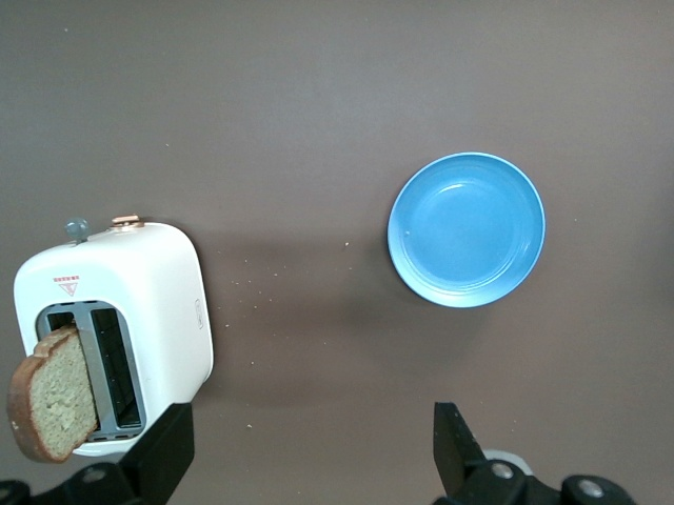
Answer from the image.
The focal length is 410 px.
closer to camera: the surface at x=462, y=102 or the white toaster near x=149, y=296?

I'd say the white toaster near x=149, y=296.

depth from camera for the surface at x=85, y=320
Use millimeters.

It's roughly 389 millimeters from the lens.

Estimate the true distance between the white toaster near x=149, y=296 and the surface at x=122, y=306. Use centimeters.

Straight line: 2.4 centimeters.

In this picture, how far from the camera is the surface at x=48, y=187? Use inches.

Depth: 20.4 inches.

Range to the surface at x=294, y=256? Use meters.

Maybe 0.542 meters.

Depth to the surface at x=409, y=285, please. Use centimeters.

It's 53.0 centimeters away.

